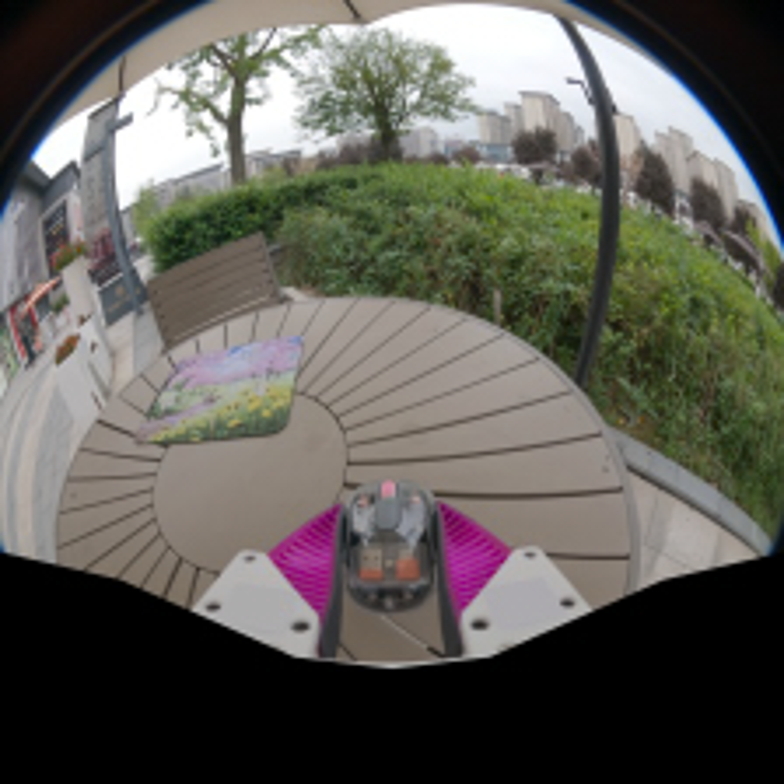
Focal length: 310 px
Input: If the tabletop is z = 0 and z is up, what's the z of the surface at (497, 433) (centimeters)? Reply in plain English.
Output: It's 0.0cm up.
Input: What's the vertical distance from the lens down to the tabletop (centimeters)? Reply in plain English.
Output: The camera is at 24.6cm.
